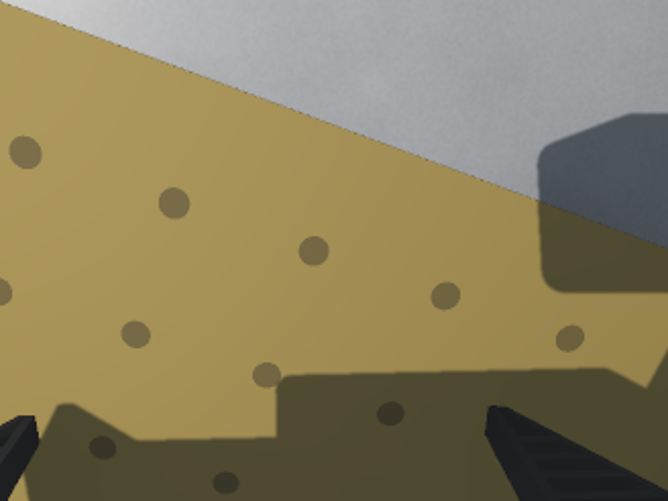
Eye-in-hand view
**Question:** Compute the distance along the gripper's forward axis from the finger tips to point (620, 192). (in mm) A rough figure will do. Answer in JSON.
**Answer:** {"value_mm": 15}

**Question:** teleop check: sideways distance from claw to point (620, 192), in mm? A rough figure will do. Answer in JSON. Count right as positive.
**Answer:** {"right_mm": 71}

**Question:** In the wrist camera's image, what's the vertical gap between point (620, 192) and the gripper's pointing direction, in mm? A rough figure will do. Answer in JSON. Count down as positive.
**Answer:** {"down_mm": -44}

